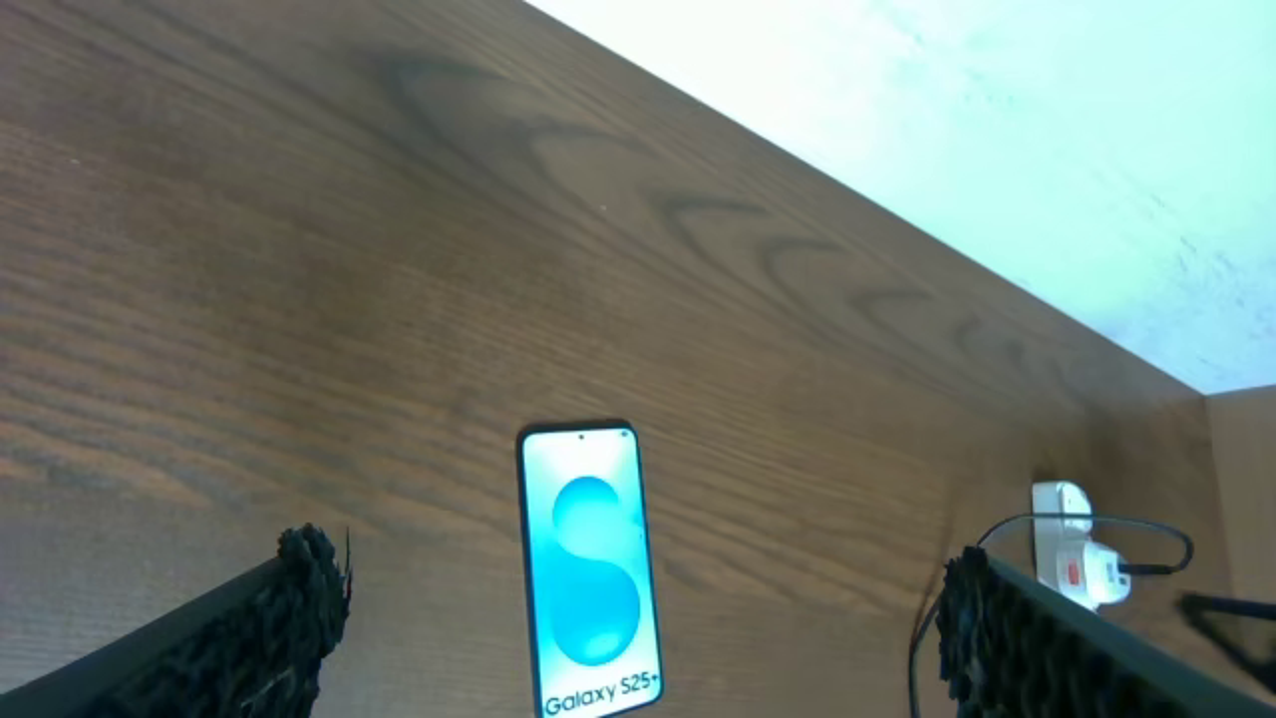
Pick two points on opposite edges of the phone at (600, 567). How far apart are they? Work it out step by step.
Actual size ≈ 7.5 cm
Edges: (524, 574), (650, 564)
Size in pixels = √((650 − 524)² + (574 − 564)²) = 126 px
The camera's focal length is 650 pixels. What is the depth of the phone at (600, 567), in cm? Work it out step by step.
Distance = focal length × actual size / size in pixels = 650 × 7.5 / 126 = 38.7 cm
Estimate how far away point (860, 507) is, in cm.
49.7
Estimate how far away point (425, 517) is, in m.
0.33
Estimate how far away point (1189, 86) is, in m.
0.44
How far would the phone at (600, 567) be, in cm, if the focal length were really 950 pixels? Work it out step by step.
Distance = focal length × actual size / size in pixels = 950 × 7.5 / 126 = 56.5 cm
